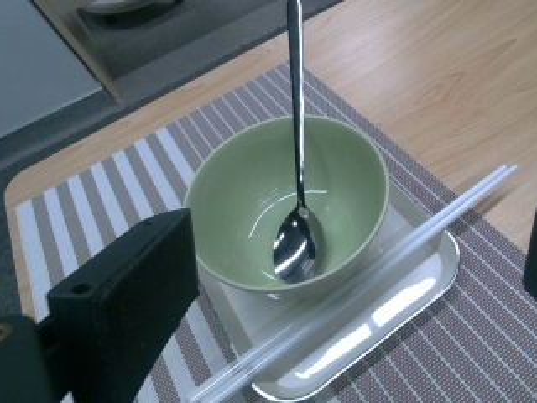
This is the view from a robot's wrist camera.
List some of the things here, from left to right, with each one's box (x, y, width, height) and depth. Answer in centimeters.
1. green bowl: [185, 116, 204, 183], 25.2 cm
2. white chopstick: [186, 165, 331, 238], 20.4 cm
3. white rectangular tray: [200, 183, 260, 218], 23.9 cm
4. metal spoon: [274, 0, 50, 284], 23.1 cm

